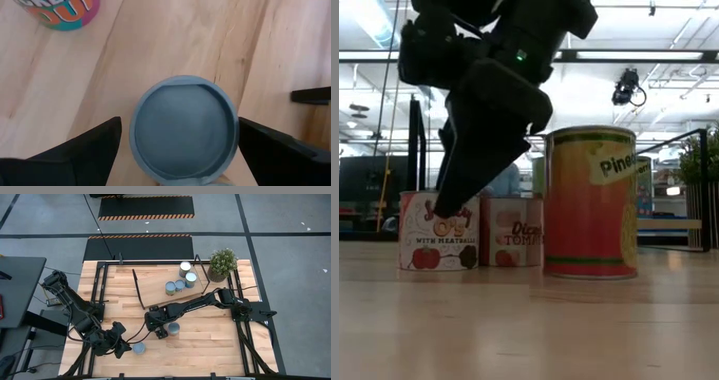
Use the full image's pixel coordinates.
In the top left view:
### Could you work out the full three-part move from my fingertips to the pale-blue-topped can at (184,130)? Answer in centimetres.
0.1 centimetres right; 0.1 centimetres down; 0.8 centimetres back

